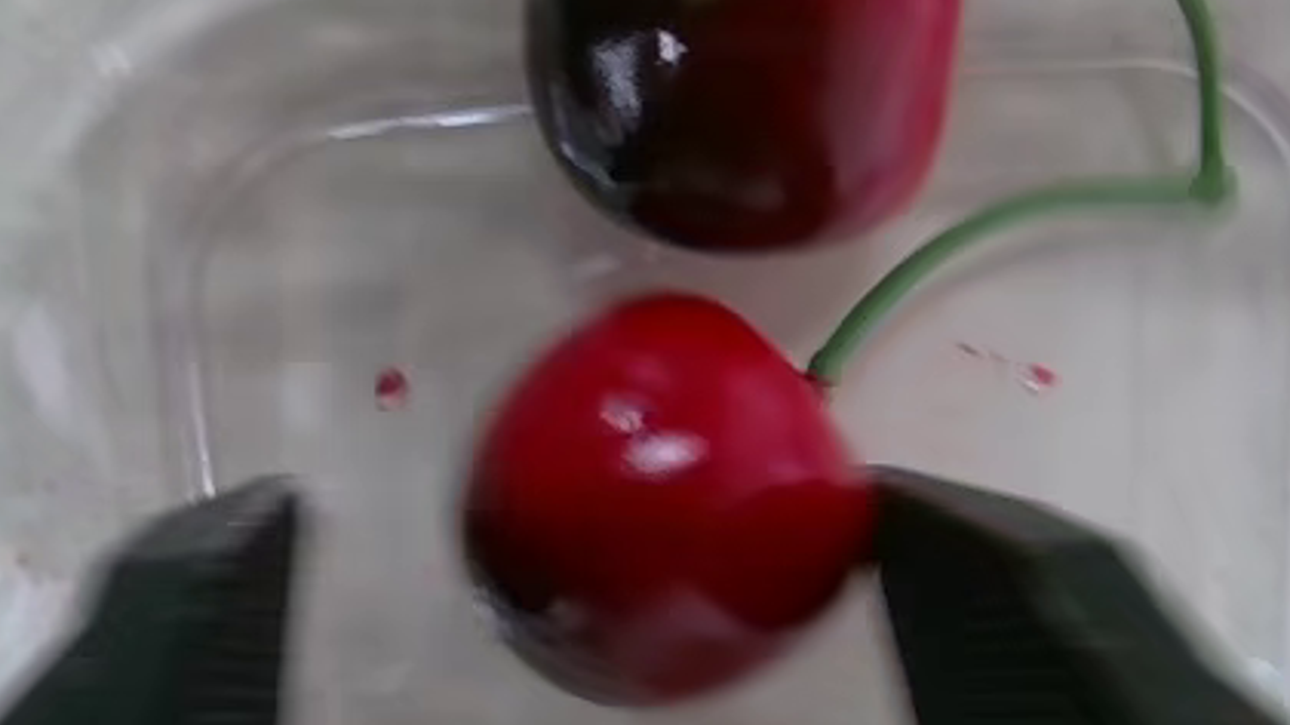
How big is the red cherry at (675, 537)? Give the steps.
Physical size: about 3.0 cm
Edge pixels: (568, 335), (747, 672)
Size in pixels = sqrt((747 - 568)^2 + (672 - 335)^2) = 382 px
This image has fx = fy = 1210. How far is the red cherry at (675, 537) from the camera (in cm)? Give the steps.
Distance = focal length * physical size / size in pixels = 1210 * 3.0 / 382 = 9.5 cm
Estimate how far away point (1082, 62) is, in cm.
9.8
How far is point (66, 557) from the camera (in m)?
0.107
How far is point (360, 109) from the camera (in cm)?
10.0
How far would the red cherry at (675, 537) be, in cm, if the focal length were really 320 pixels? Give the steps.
Distance = focal length * physical size / size in pixels = 320 * 3.0 / 382 = 2.5 cm
